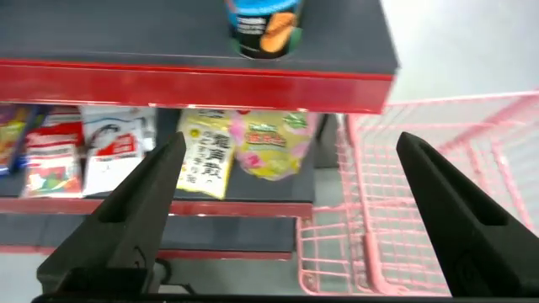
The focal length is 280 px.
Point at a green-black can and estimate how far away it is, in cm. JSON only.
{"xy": [263, 23], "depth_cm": 20.1}
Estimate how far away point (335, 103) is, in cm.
25.7
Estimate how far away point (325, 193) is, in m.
1.186
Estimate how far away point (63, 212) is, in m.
0.638
